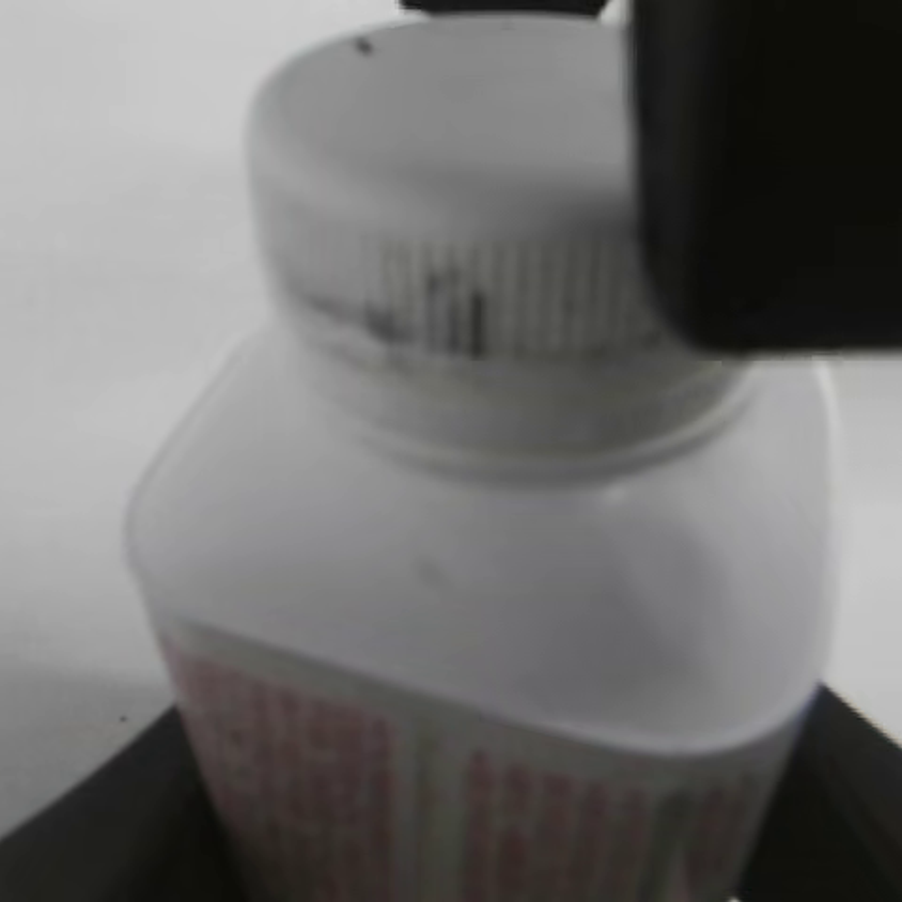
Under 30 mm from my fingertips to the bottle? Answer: No
